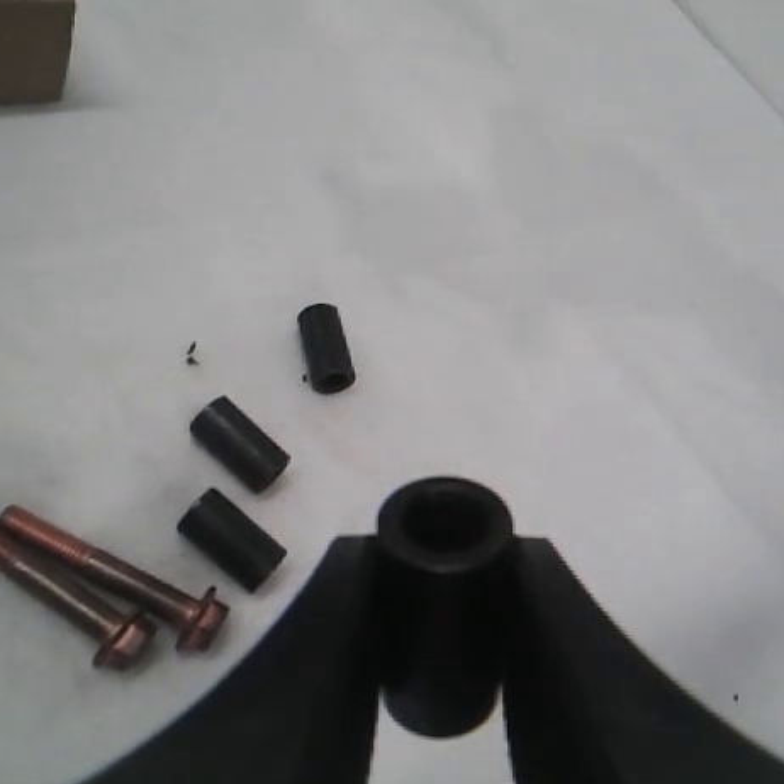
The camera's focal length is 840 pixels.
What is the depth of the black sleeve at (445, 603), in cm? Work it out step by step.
True span ≈ 3.5 cm
Opposite edges: (445, 477), (445, 737)
Span in pixels = 737 - 477 = 260 px
Depth = focal length * true span / span in pixels = 840 * 3.5 / 260 = 11.3 cm
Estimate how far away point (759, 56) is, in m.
0.688
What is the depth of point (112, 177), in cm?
34.7
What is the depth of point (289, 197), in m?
0.386
